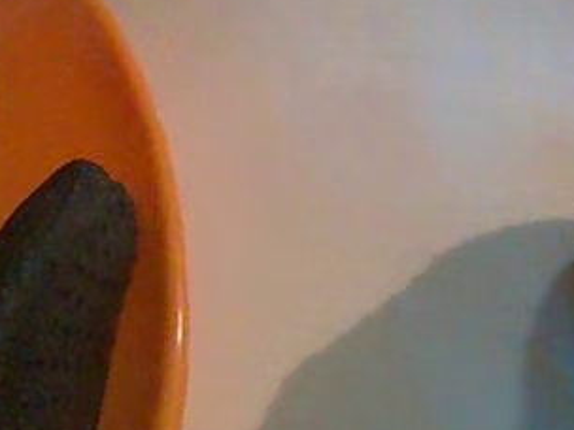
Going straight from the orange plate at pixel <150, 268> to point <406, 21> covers 3.0 in.
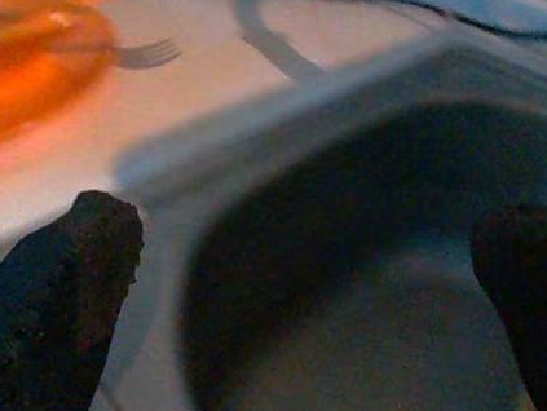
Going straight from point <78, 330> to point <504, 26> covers 18.9 in.
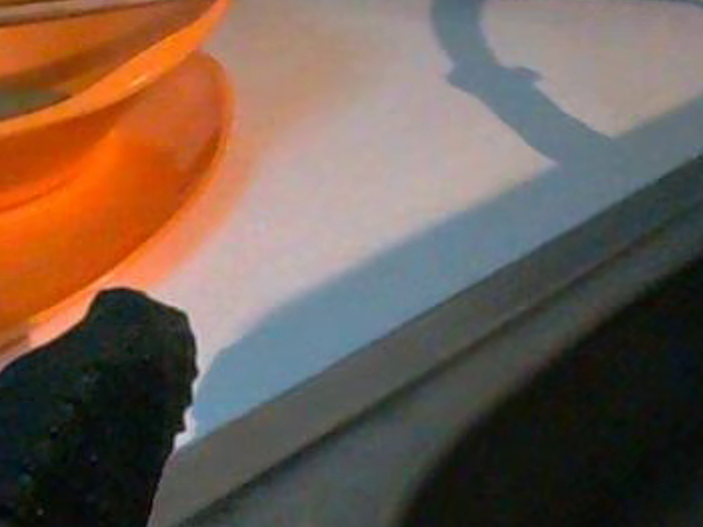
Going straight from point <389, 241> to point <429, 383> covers 2.6 in.
